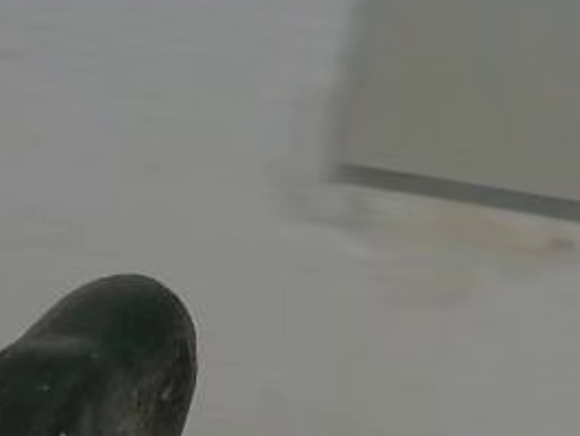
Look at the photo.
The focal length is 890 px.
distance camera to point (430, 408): 369mm
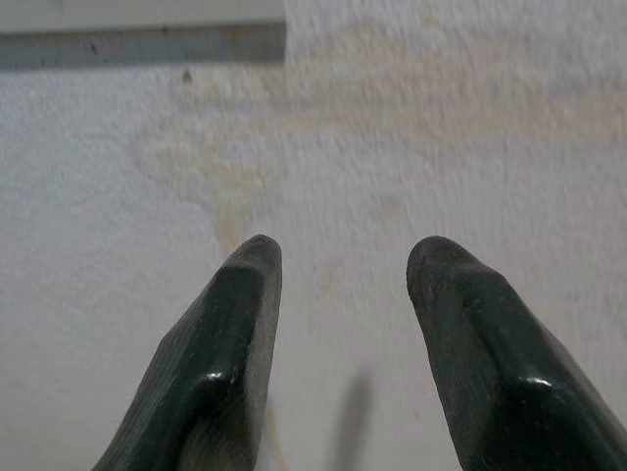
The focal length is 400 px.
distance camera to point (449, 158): 117mm
